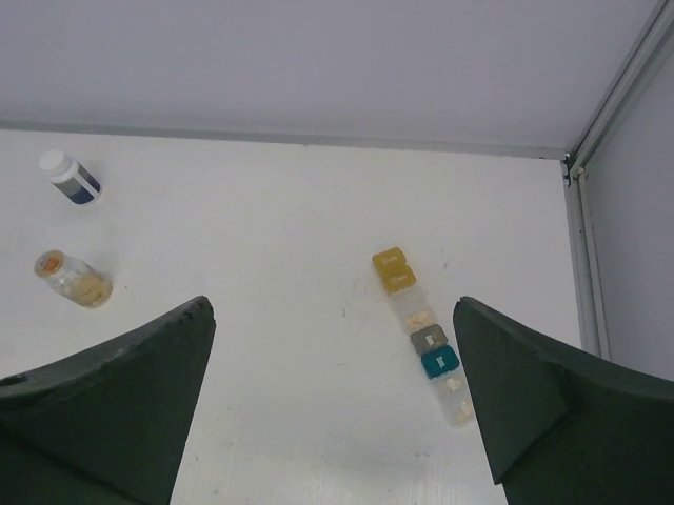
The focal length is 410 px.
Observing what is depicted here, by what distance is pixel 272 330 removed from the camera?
1.755 feet

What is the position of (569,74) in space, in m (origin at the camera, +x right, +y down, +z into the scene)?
(0.301, -0.237, 0.529)

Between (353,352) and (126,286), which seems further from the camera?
(126,286)

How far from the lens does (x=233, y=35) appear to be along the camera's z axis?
22.06 inches

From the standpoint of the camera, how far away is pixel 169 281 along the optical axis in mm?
586

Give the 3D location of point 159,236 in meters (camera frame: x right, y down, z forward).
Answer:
(-0.274, -0.030, 0.626)

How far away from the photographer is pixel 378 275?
0.557m

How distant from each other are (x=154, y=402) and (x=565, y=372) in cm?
9.3

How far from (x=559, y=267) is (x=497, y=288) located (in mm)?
88

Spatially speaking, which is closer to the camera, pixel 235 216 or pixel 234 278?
pixel 234 278

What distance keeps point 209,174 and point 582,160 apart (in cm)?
58.7

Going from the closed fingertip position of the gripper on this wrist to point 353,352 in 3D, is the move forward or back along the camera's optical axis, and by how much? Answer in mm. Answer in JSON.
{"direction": "forward", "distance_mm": 361}

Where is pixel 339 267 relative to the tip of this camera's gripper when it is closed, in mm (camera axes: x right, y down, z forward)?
(3, -1, 419)

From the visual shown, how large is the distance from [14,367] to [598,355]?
753 mm

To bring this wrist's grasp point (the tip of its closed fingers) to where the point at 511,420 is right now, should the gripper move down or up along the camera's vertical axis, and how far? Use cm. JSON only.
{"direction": "down", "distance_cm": 2.3}

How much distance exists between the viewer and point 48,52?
0.640m

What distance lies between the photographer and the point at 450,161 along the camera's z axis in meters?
0.638

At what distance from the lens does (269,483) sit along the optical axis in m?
0.450

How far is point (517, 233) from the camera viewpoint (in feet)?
1.853

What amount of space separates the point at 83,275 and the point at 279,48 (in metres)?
0.406

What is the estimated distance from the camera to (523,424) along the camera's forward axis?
0.309 ft

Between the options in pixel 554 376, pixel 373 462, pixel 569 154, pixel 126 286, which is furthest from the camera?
pixel 569 154

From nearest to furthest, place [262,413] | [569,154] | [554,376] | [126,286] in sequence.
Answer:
[554,376] < [262,413] < [126,286] < [569,154]

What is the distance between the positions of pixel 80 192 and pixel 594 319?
2.526 feet

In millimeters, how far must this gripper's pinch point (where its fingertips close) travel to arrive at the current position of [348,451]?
369

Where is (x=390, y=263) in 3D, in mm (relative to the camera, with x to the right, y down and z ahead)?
(68, 11, 539)

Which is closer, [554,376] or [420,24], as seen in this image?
[554,376]
